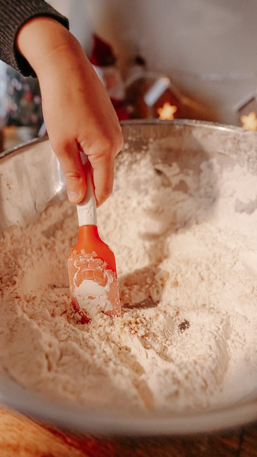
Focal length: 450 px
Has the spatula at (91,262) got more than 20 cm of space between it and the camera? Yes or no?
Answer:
Yes.
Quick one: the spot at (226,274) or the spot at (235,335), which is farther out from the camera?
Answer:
Farther: the spot at (226,274)
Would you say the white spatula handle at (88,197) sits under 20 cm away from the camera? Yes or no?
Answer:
No.
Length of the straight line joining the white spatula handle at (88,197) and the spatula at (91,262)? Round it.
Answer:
roughly 6 cm
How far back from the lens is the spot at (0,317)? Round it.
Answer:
The depth is 36 cm.
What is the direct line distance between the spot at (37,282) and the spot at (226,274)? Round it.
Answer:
Approximately 19 cm.
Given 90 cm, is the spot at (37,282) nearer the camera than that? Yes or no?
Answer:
Yes.
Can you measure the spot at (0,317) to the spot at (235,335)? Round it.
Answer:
My estimate is 19 cm.
